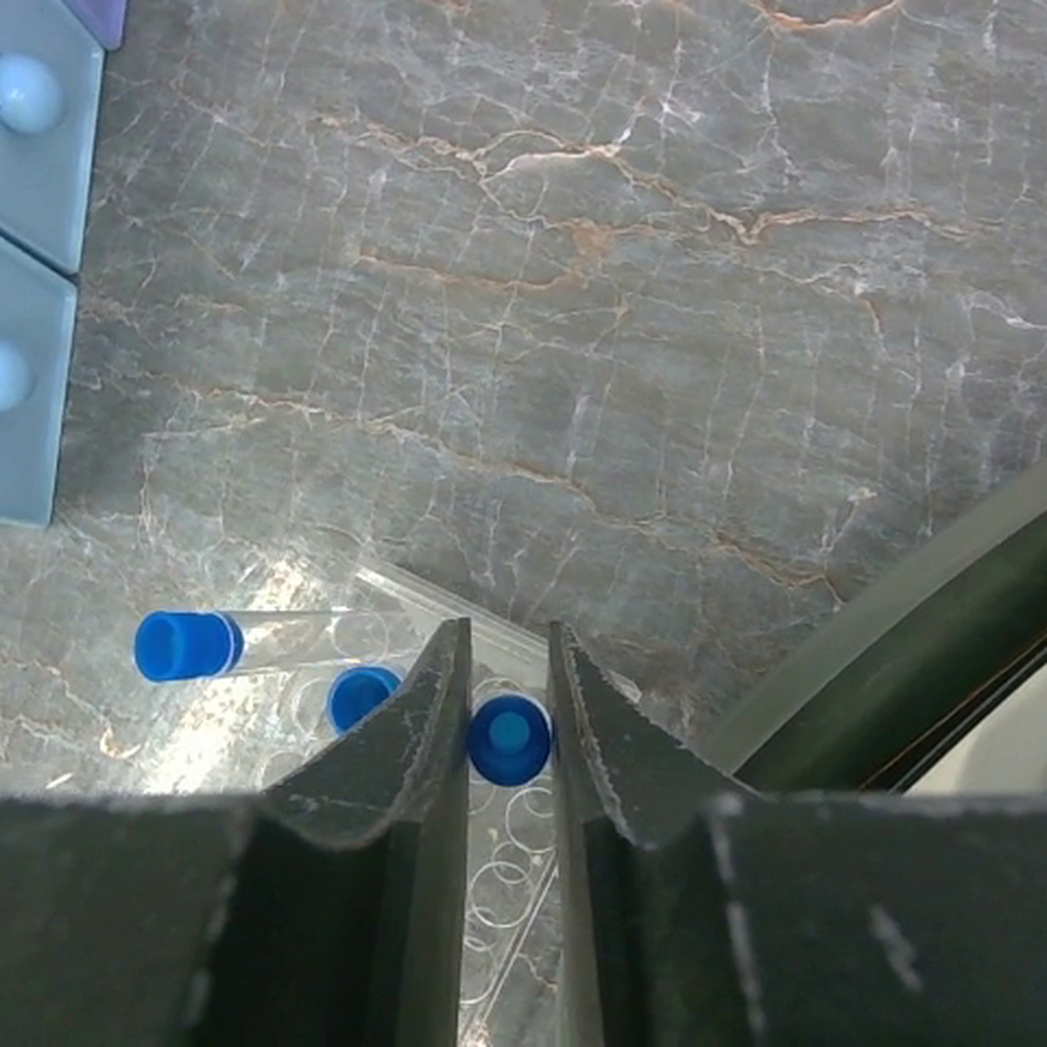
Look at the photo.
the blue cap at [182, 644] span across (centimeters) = 1.1
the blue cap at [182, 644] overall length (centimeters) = 1.8
